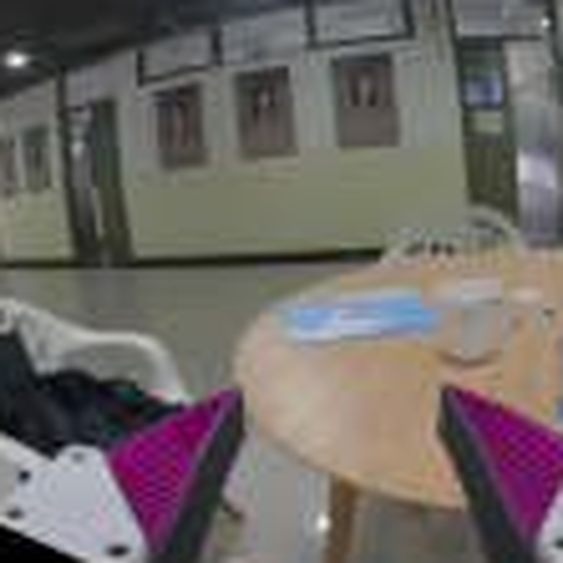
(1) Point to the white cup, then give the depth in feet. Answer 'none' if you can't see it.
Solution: column 474, row 322, 2 ft
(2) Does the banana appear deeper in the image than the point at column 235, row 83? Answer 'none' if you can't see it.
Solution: none
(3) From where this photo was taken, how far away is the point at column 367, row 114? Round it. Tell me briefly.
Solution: In this image, the depth of the point at column 367, row 114 is roughly 13 ft.
